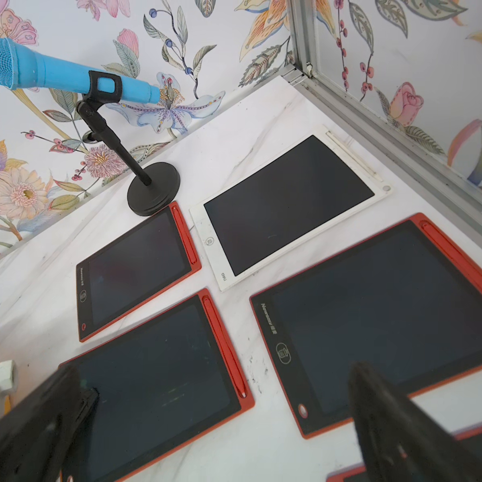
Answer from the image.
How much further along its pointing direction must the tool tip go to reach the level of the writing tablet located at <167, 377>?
16.5 cm forward.
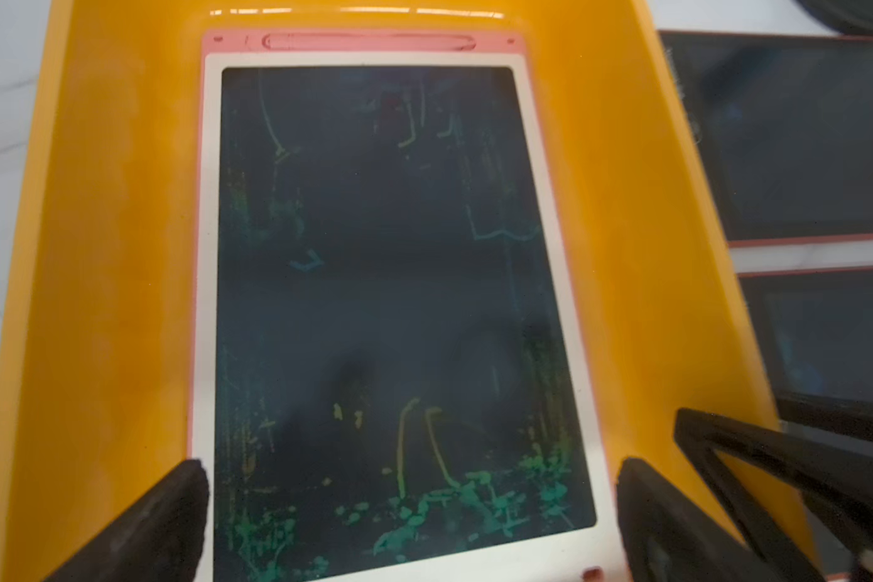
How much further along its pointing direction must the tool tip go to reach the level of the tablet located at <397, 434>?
7.1 cm forward.
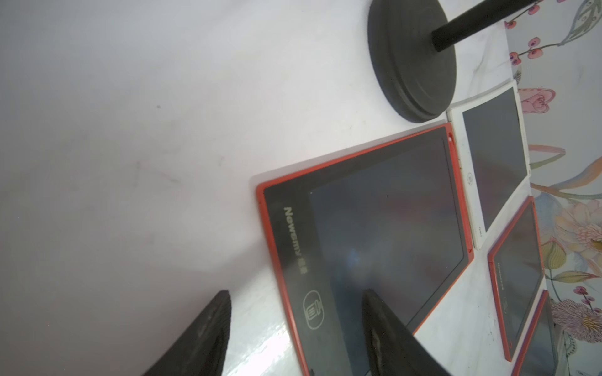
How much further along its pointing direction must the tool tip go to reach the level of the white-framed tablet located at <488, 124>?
21.4 cm forward.
